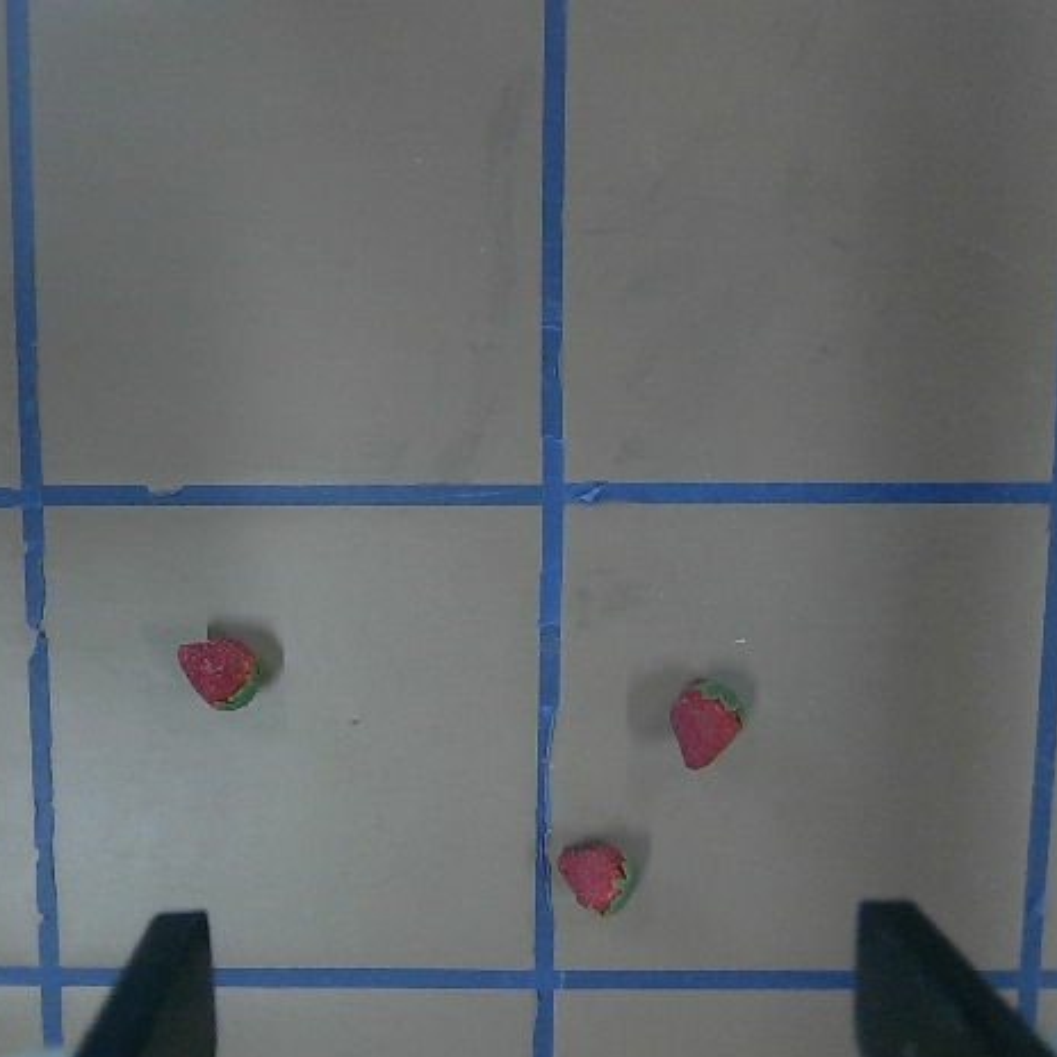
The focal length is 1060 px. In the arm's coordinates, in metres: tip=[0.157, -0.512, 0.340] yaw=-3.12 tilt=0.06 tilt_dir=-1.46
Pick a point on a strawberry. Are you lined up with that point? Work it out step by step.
Strawberry: at (224, 670)
Going straight down, the gripper lands at: (485, 642)
Gap right in the picture ≈ -0.119 m
Gap up in the picture ≈ -0.007 m
Picture right, in the arm's axes = (cos(yaw), sin(yaw)) = (cos(-3.12), sin(-3.12)) = (-1.000, -0.022)
Picture up, in the arm's axes = (-sin(yaw), cos(yaw)) = (0.022, -1.000)
Move = gap right × picture right + gap up × picture up = -0.119 × (-1.000, -0.022) + (-0.007) × (0.022, -1.000) = (0.119, 0.010) m
New position = tip + move = (0.157, -0.512) + (0.119, 0.010) = (0.276, -0.502) m
Distance to move = √(0.119² + 0.010²) = 0.119 m
Lined up (within 0.02 m)? 0.119 ≥ 0.02, so no
